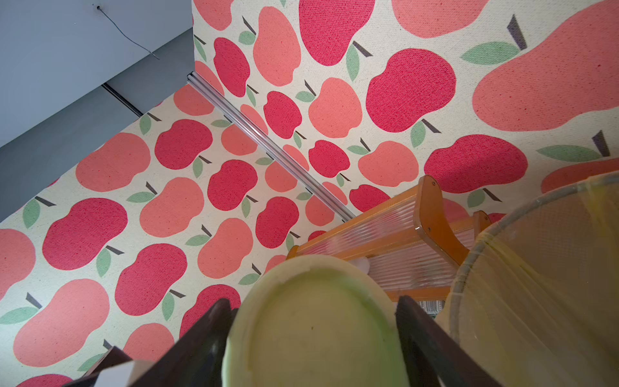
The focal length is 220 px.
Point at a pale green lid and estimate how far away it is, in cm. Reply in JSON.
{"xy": [314, 331], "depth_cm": 9.0}
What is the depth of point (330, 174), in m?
0.79
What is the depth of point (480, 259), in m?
0.23
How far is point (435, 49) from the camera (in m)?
0.36
